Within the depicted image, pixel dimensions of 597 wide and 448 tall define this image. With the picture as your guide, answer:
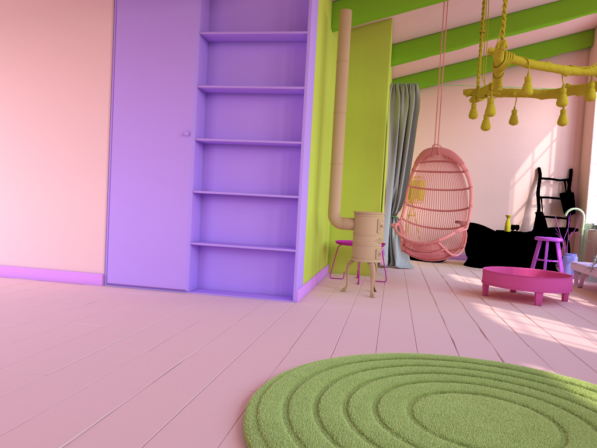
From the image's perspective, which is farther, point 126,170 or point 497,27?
point 497,27

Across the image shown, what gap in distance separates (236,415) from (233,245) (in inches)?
104

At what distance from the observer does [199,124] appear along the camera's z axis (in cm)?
473

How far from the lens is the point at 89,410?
206cm

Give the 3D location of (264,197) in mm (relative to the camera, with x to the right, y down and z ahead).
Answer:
(-316, -301, 4796)

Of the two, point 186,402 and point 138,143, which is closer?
point 186,402

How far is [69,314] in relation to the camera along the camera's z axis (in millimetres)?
3649

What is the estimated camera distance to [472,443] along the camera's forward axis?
6.05ft

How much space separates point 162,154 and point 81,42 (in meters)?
1.32

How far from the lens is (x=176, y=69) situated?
4.63 meters

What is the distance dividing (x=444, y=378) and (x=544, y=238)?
538 centimetres

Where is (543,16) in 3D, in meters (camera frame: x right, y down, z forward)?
(3.36, -2.93, 7.08)

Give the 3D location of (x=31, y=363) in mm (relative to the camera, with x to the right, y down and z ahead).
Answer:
(-1331, 664, 2579)

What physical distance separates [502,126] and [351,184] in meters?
4.24

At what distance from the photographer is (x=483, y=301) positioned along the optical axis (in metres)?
5.14

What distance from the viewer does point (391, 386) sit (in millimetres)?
2387

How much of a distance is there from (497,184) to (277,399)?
27.1 feet

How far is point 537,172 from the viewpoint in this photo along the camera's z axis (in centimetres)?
923

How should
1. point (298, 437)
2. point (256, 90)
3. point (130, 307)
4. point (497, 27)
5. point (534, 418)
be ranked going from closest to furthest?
point (298, 437), point (534, 418), point (130, 307), point (256, 90), point (497, 27)

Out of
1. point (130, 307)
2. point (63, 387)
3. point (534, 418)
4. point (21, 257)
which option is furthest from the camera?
point (21, 257)

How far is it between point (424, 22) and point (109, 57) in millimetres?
4133

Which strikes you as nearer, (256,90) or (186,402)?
(186,402)

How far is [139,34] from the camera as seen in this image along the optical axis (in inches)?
184
